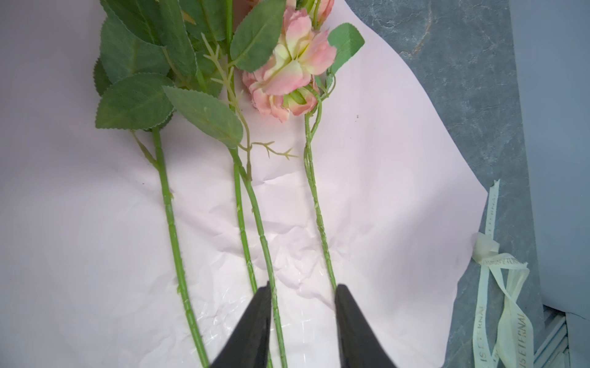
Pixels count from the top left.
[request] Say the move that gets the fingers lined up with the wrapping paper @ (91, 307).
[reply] 0.144m left / 0.052m down
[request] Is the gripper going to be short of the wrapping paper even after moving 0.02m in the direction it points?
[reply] yes
